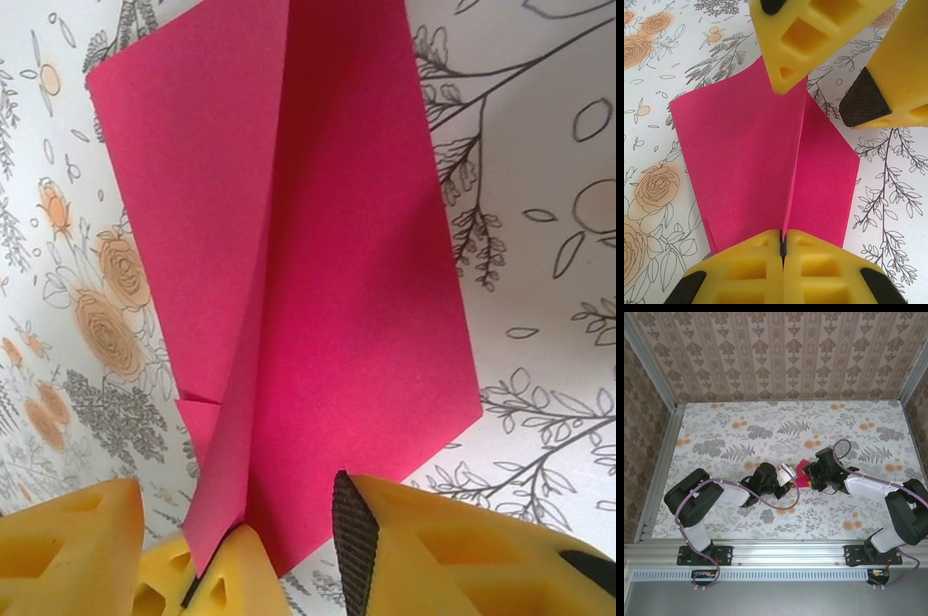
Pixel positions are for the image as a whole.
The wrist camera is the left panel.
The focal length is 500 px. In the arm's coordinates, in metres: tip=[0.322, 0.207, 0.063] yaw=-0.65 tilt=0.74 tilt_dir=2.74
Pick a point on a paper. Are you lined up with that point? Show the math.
Paper: at (360, 282)
Spot straight below the gripper: (345, 390)
Offset right in the picture ≈ -0.003 m
Offset up in the picture ≈ 0.027 m
Picture right, in the arm's axes = (cos(yaw), sin(yaw)) = (cos(-0.65), sin(-0.65)) = (0.796, -0.605)
Picture up, in the arm's axes = (-sin(yaw), cos(yaw)) = (0.605, 0.796)
Move = offset right × picture right + offset up × picture up = -0.003 × (0.796, -0.605) + 0.027 × (0.605, 0.796) = (0.014, 0.023) m
Target = tip + move = (0.322, 0.207) + (0.014, 0.023) = (0.336, 0.230) m
Length of the move = √(0.014² + 0.023²) = 0.027 m
Lined up (within 0.02 m)? 0.027 ≥ 0.02, so no
